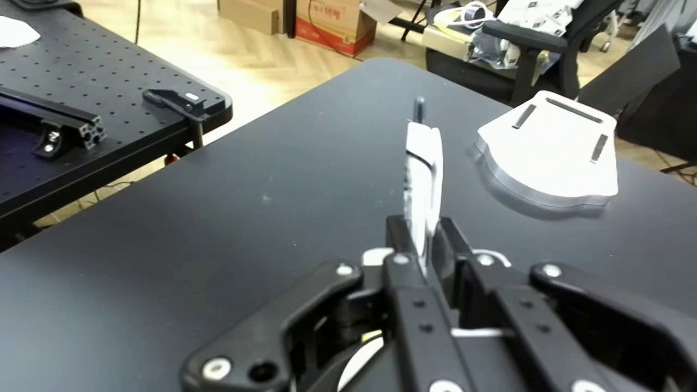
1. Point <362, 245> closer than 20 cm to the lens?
No
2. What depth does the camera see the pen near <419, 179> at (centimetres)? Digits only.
15.8
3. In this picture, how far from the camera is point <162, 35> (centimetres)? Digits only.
228.3
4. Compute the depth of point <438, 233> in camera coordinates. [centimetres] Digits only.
15.5
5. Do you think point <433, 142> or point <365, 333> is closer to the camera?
point <365, 333>
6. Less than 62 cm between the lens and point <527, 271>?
Yes
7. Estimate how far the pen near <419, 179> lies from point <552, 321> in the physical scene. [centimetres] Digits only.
7.8
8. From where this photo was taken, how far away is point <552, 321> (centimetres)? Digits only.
9.2
